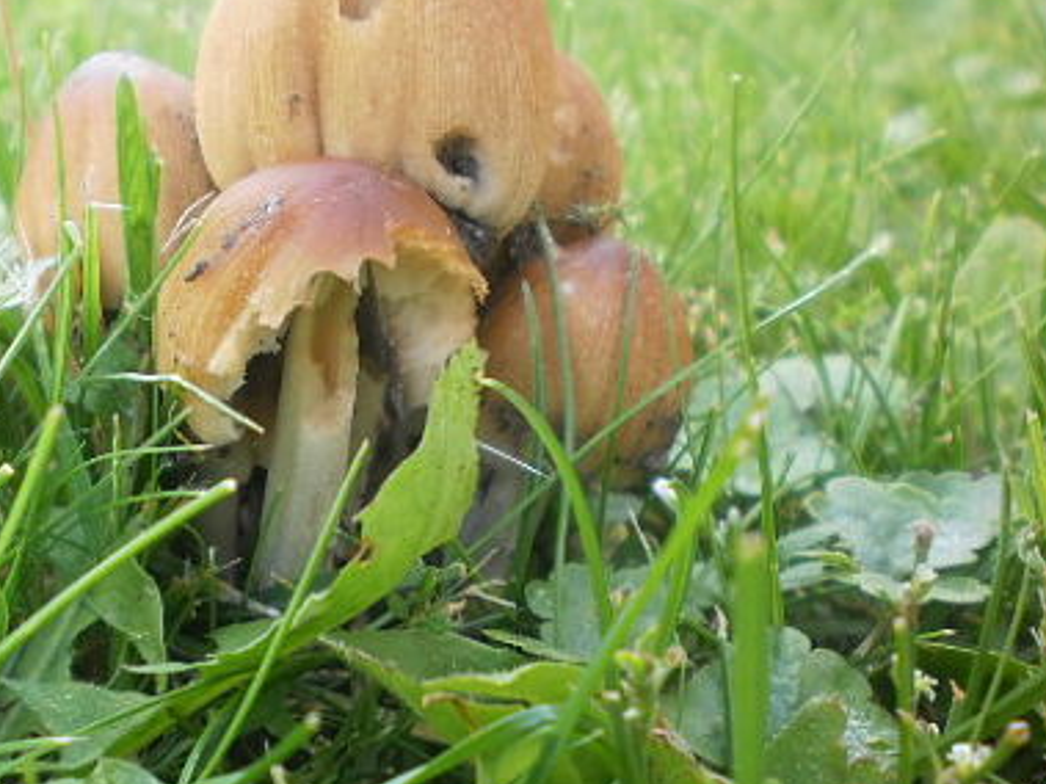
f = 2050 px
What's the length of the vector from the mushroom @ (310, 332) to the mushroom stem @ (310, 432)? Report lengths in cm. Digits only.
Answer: 1.0
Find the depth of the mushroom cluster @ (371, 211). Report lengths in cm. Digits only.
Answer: 17.5
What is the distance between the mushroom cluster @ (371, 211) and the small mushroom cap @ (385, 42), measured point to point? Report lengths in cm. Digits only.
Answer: 1.8
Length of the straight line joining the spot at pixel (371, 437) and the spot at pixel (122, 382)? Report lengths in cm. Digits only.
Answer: 2.5
